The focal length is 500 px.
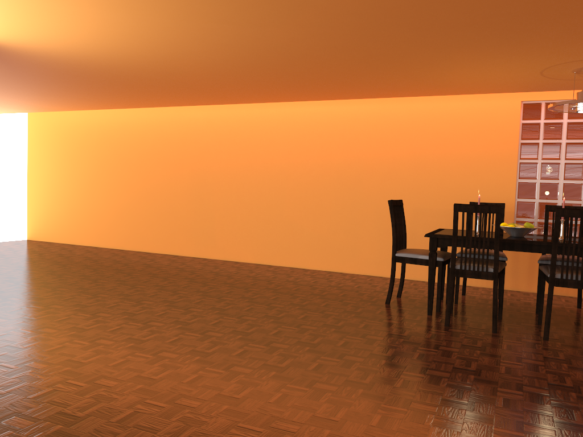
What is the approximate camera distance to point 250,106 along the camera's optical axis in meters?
5.64

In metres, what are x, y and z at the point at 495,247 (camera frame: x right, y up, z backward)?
(1.27, -0.18, -3.16)

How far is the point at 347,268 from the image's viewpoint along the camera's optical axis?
5259 millimetres

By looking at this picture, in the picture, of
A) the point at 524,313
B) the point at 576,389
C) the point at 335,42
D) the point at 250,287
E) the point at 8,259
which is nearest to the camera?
the point at 576,389

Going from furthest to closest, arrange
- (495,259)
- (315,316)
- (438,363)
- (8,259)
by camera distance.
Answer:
(8,259)
(315,316)
(495,259)
(438,363)

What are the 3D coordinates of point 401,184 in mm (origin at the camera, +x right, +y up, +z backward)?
(1089, 335, -4993)

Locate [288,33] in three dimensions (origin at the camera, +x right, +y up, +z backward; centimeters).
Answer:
(-1, 103, -280)

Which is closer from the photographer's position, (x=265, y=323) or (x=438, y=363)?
(x=438, y=363)

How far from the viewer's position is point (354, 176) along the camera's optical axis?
17.0 feet

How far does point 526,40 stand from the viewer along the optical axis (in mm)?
2773

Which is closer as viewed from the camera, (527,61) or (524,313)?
(527,61)

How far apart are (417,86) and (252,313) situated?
2.22m

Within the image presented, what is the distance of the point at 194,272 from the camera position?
4.99m

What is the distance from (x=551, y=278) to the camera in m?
3.04

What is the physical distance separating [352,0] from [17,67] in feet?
9.44

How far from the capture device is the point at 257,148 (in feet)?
18.5

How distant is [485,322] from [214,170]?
3529 mm

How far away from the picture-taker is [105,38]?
3.02m

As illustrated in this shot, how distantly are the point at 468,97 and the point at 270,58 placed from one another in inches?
88.7

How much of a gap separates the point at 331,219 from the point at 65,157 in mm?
3891

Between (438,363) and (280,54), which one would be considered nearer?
(438,363)

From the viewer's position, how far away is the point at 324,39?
2.88 metres

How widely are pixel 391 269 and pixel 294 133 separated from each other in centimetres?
219
